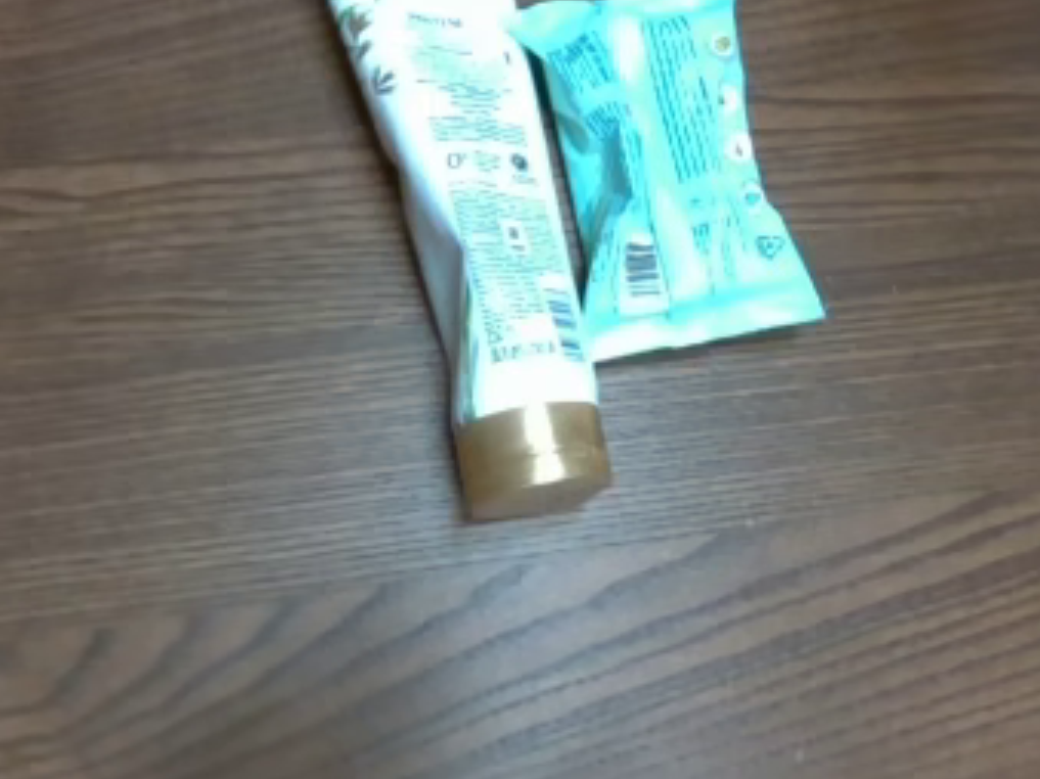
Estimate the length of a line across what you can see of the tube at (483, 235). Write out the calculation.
Physical span ≈ 4.8 cm
Edges: (419, 253), (558, 215)
Span in the image = √((558 − 419)² + (253 − 215)²) = 144 px
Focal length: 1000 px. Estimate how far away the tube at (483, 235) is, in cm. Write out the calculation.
Depth = focal length × physical span ÷ span in the image = 1000 × 4.8 ÷ 144 = 33.3 cm
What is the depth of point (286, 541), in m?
0.340
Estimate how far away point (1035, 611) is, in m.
0.366
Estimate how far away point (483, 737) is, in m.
0.340
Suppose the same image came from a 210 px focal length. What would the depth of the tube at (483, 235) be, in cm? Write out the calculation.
Depth = focal length × physical span ÷ span in the image = 210 × 4.8 ÷ 144 = 7.0 cm
